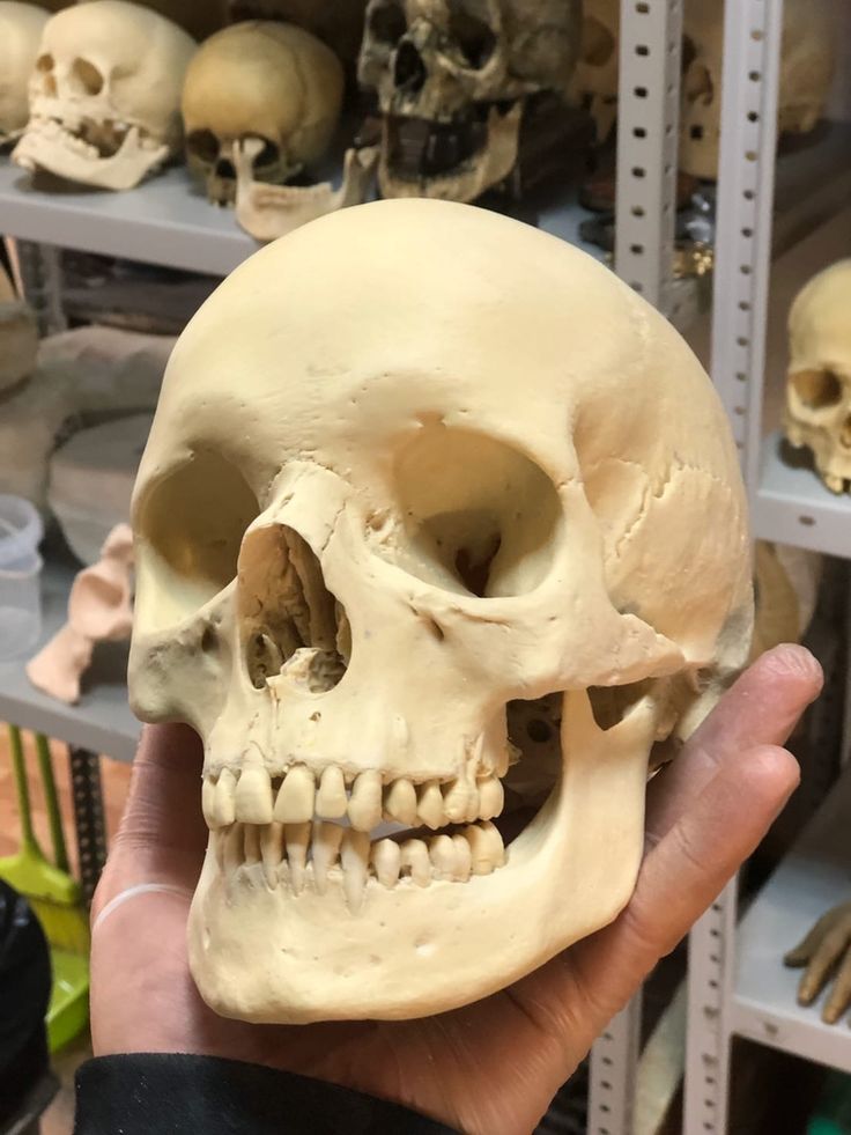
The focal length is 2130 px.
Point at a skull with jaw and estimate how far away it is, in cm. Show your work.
Position in the image: (426, 599)
Edge pixels: (374, 1016), (478, 212)
Apparent size = sqrt((478 - 374)^2 + (1016 - 212)^2) = 811 px
Actual size: about 20.5 cm
Depth = focal length * actual size / apparent size = 2130 * 20.5 / 811 = 53.8 cm
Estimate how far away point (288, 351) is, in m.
0.54
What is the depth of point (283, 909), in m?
0.52
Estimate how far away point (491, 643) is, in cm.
52.8
